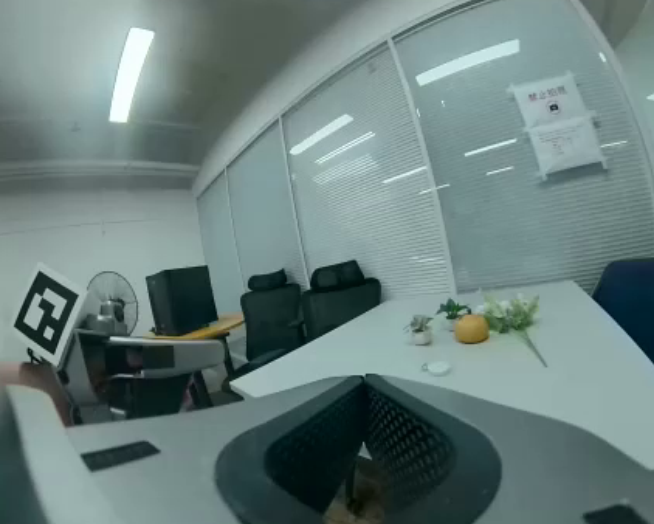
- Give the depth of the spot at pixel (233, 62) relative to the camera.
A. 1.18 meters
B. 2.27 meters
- B
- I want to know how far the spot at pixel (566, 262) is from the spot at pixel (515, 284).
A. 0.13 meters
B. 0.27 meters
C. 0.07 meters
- B
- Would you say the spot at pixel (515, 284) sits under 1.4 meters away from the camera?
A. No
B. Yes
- B
